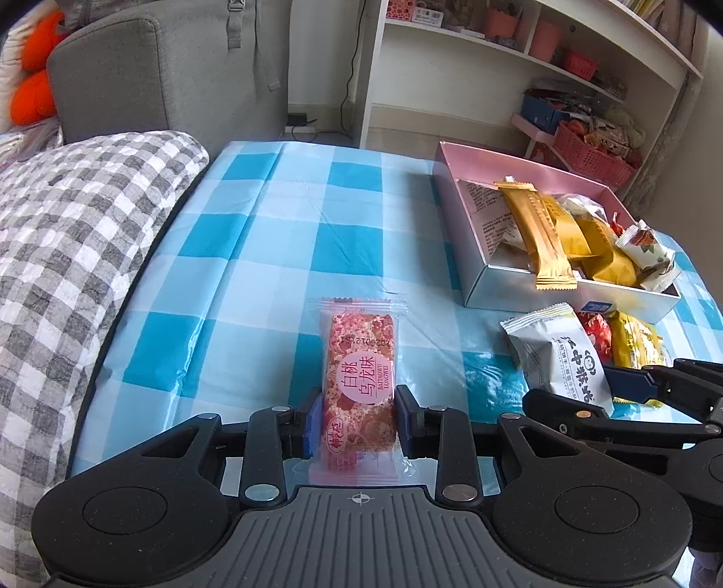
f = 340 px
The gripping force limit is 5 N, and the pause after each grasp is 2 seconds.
Query: Between the pink snack bar @ (360, 375) and the spot at (518, 301), what's closest to the camera?
Result: The pink snack bar @ (360, 375).
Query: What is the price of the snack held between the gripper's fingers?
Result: The photo cannot show this.
Query: How far is the spot at (563, 296) located from the pink snack bar @ (360, 375)?
Result: 188 millimeters.
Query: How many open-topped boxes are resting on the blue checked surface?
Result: One.
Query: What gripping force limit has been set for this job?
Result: 5 N.
Query: distance from the spot at (568, 468) to the spot at (338, 381)?
Result: 101 millimeters.
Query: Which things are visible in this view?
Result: The view shows a wrapped pink bar, a box of packaged snacks, a blue checked covering, a grey and white checked cloth, a grey upholstered seat, shelves and black grippers.
